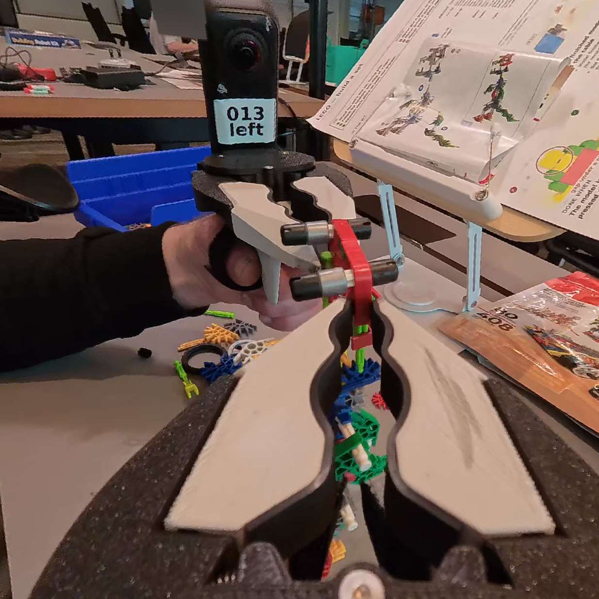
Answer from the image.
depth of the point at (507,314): 47.8 cm
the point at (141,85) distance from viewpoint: 100.4 cm
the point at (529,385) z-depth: 35.8 cm
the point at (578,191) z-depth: 30.3 cm
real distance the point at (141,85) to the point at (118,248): 79.7 cm
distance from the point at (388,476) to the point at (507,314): 48.4 cm
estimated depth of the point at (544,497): 5.8 cm
